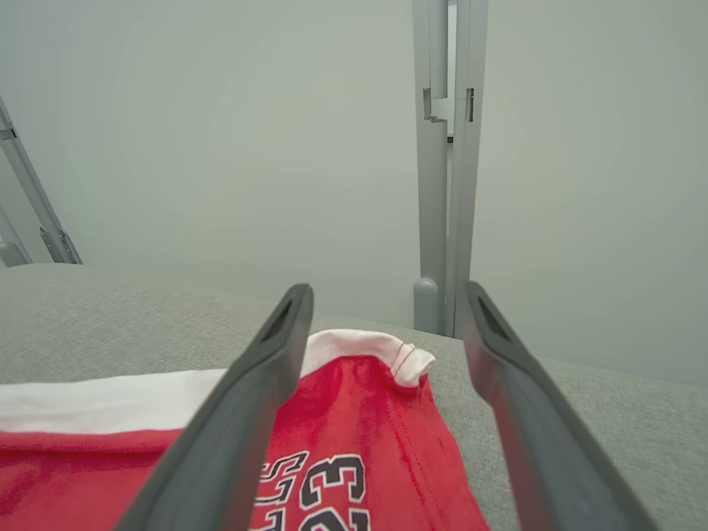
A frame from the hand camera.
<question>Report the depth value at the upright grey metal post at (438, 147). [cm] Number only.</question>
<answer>45.1</answer>
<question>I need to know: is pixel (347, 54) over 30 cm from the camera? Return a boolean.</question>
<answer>true</answer>
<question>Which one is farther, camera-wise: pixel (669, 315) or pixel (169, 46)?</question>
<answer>pixel (169, 46)</answer>
